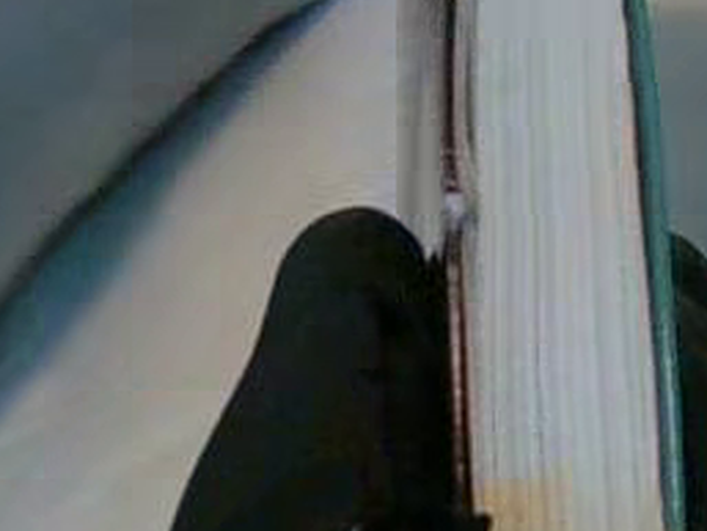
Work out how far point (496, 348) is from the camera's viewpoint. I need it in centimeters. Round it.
About 7 cm
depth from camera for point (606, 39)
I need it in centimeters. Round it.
About 7 cm
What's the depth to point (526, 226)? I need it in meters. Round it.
About 0.07 m
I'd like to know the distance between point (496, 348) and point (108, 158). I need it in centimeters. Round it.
About 28 cm
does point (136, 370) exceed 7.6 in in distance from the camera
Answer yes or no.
Yes
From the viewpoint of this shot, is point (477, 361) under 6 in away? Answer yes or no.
Yes
